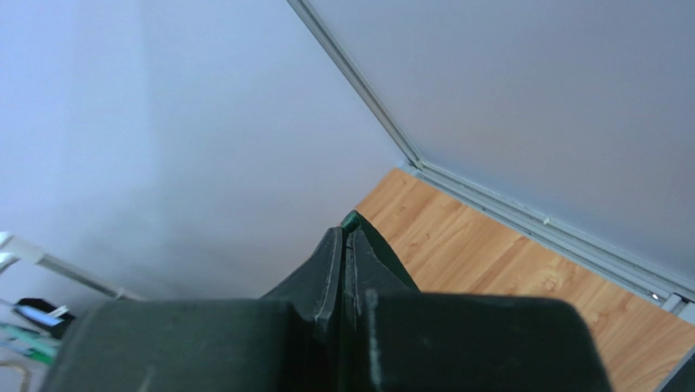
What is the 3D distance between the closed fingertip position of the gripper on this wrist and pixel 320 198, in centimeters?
80.5

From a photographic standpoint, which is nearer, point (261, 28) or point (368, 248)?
point (368, 248)

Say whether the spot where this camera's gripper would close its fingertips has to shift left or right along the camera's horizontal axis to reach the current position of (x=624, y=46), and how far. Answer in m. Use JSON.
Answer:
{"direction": "right", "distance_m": 0.241}

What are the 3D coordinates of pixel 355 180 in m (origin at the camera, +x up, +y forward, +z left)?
(0.035, 0.981, -0.033)

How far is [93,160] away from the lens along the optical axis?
2.326ft

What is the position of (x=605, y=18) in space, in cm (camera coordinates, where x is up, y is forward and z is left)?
(14.6, 29.0, -21.9)

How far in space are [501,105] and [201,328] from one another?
21.64 inches

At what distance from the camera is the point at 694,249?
432 mm

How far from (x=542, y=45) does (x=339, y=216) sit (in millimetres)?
709

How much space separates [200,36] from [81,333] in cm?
79.9

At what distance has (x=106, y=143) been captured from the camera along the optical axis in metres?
0.71

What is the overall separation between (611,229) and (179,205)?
836 mm

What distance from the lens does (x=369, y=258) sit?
0.10 m

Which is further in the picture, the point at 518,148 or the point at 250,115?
the point at 250,115

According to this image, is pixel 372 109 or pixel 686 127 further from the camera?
pixel 372 109

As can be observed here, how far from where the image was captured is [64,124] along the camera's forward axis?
66.9cm

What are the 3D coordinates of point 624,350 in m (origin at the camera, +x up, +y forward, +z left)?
(-0.203, 0.450, -0.363)

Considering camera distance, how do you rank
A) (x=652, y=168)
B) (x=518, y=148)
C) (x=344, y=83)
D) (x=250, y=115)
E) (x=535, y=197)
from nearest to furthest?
(x=652, y=168) → (x=518, y=148) → (x=535, y=197) → (x=250, y=115) → (x=344, y=83)

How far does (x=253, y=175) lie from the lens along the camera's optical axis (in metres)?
0.85

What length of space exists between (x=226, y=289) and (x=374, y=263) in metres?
0.92

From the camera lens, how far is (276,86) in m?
0.81

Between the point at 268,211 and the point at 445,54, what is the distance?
22.69 inches

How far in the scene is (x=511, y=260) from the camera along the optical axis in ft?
2.03

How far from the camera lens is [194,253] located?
33.97 inches

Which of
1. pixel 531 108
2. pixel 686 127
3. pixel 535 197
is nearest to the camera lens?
pixel 686 127

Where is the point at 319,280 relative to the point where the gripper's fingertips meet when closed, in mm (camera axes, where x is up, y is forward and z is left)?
(-4, -61, 5)

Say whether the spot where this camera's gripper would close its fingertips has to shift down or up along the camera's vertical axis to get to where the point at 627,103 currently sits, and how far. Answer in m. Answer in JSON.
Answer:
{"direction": "up", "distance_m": 0.105}
